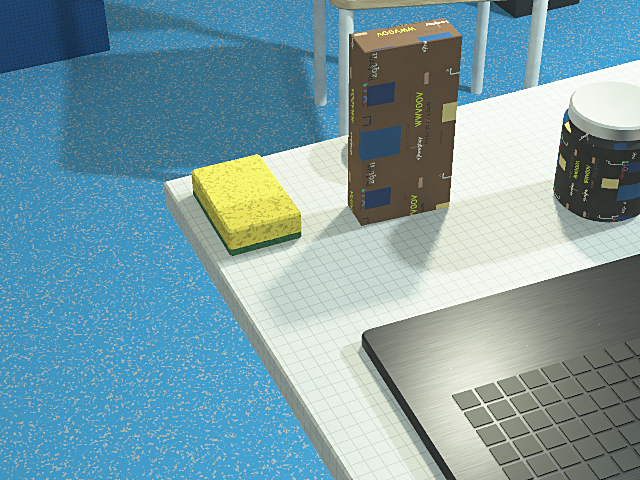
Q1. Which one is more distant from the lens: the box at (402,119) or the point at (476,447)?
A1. The box at (402,119).

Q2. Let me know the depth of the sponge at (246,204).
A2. Approx. 3.3 feet.

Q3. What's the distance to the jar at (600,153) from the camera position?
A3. Approx. 3.2 feet.

